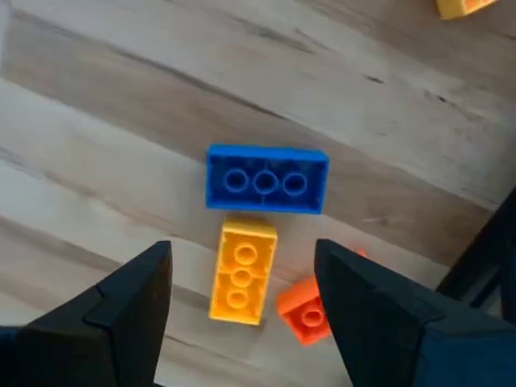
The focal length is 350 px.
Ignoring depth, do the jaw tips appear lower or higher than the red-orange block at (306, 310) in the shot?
higher
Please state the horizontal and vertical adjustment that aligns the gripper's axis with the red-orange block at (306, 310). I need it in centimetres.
right 4.8 / down 9.1
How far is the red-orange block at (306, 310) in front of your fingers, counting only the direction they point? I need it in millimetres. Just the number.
85
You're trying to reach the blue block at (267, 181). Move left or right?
right
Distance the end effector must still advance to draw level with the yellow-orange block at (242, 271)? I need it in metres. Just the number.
0.086
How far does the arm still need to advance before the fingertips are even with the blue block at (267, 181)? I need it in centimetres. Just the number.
8.2
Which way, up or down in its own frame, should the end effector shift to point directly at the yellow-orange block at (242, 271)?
down
